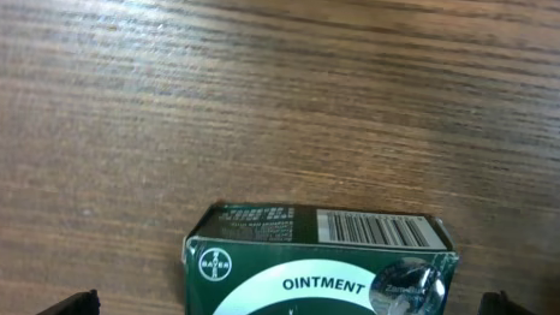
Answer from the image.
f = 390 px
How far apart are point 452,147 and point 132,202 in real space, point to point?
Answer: Just about 3.8 inches.
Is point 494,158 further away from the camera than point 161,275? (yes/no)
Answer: No.
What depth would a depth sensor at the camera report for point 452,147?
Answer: 4.2 inches, roughly.
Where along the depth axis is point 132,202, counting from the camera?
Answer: 4.8 inches, roughly.
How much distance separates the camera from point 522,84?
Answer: It's roughly 4.0 inches from the lens.
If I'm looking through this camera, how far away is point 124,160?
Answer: 4.6 inches or so.
